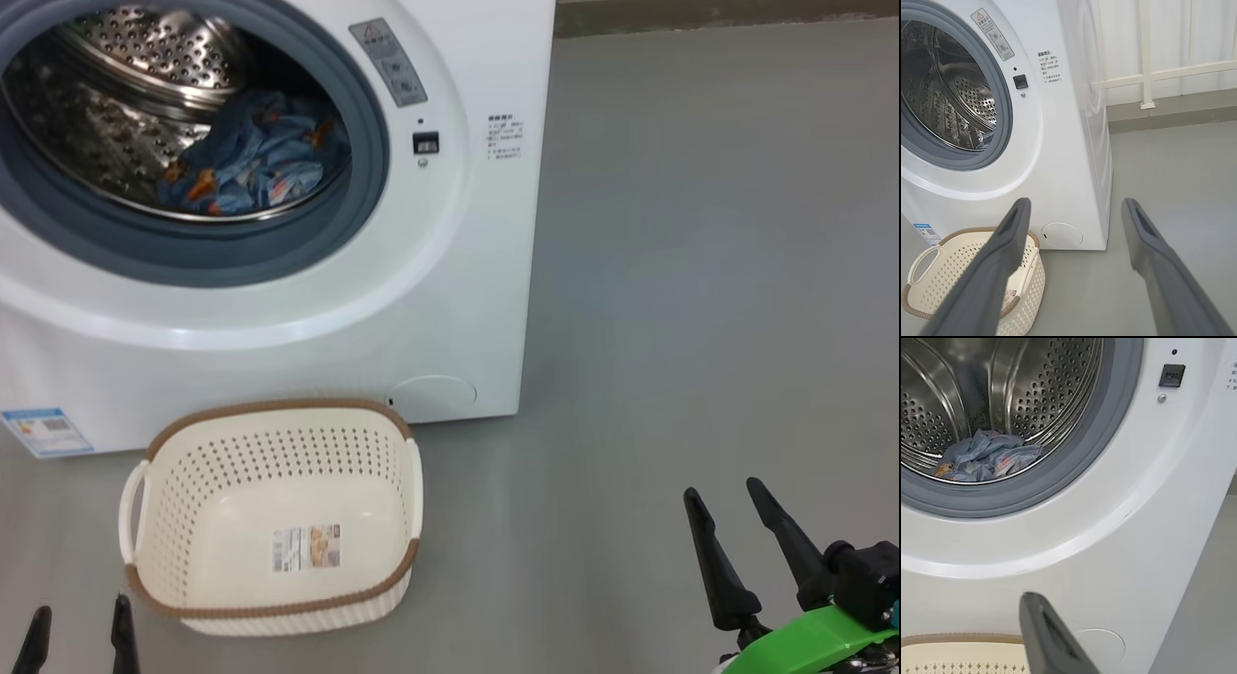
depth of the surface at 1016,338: 26.0 inches
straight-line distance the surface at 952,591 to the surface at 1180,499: 11.0 inches
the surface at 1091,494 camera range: 18.8 inches
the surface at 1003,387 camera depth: 27.5 inches
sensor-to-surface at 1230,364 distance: 16.8 inches
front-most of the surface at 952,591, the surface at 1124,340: the surface at 1124,340
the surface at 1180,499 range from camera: 19.2 inches
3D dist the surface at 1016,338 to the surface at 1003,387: 3.1 inches
